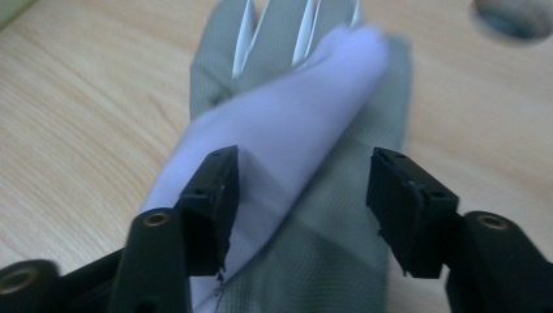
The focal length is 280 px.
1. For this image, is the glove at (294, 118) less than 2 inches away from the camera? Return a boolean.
False
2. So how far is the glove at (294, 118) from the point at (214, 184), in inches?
1.5 inches
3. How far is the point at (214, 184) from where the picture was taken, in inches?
2.8 inches
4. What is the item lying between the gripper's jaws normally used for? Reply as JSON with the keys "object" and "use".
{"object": "glove", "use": "covering and protecting a hand"}
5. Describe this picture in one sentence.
A grey glove with a pale lavender piece across it lies on a light wooden surface, with the black jaws of a gripper in front.
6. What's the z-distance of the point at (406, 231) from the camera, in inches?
2.8 inches
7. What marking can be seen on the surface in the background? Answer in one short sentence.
It has a light wood grain pattern.
